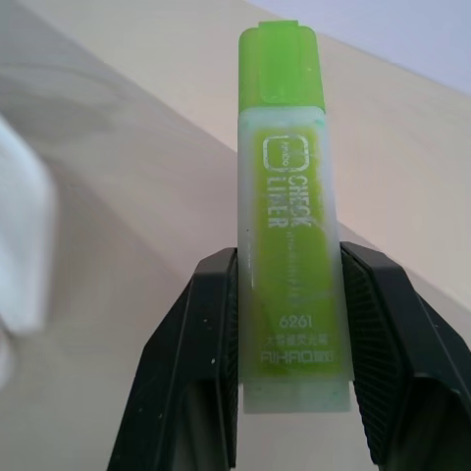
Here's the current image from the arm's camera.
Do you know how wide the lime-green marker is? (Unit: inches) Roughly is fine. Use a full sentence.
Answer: A gripper closing on the lime-green marker needs an opening of about 1 inch.
